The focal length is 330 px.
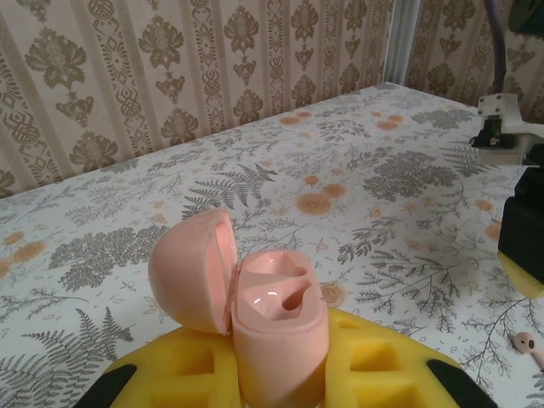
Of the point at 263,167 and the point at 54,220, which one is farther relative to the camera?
the point at 263,167

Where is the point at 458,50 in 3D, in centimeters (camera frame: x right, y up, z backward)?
(39.7, 33.3, -70.8)

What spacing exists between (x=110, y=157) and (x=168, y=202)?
166 millimetres

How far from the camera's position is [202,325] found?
0.069 m

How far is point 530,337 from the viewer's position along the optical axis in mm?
256

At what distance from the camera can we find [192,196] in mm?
445

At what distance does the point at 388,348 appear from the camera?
6.9cm

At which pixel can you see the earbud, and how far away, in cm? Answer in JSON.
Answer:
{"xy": [525, 342], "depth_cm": 25.5}

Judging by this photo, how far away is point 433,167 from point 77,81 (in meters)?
0.522

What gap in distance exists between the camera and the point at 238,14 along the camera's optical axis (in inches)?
21.35

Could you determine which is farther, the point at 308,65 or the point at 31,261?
the point at 308,65

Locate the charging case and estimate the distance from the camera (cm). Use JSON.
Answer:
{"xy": [276, 327], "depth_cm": 6.2}

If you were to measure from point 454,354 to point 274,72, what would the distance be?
550mm

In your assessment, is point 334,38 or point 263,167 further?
point 334,38

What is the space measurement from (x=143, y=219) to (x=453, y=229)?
1.215 feet

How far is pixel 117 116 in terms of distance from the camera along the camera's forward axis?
50.2 centimetres

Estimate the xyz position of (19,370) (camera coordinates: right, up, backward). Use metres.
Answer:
(-0.202, -0.131, -0.260)

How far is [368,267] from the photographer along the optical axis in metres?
0.337

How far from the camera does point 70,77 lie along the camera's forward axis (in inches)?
17.42
